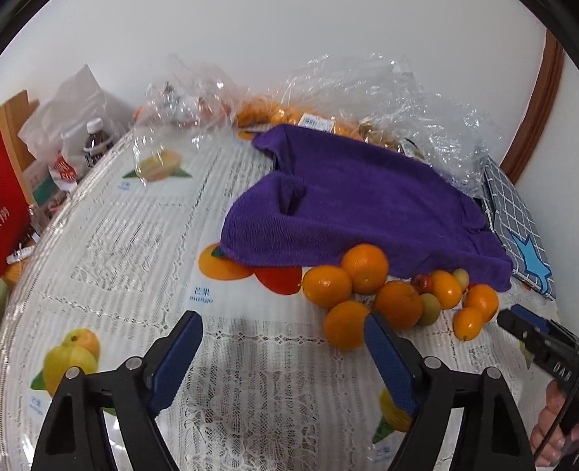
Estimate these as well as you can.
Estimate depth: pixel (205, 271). about 17.3 cm
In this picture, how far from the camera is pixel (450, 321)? about 18.7 cm
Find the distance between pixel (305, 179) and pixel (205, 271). about 16.5 cm
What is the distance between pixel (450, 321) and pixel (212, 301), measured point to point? about 22.0 cm
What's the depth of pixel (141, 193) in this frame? about 21.9 cm
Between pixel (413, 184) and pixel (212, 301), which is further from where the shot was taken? pixel (413, 184)
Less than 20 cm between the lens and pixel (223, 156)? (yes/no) no
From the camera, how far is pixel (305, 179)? about 28.0 cm
